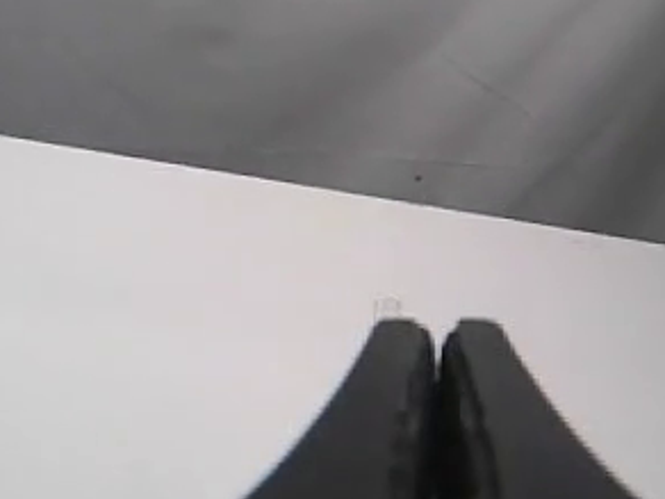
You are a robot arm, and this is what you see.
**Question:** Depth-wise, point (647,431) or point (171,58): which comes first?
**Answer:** point (647,431)

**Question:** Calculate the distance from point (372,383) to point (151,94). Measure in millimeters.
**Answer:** 956

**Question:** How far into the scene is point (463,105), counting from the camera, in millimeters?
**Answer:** 1025

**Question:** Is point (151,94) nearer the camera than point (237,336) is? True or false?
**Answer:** False

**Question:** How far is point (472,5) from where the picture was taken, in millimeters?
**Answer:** 982

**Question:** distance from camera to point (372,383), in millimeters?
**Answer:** 101

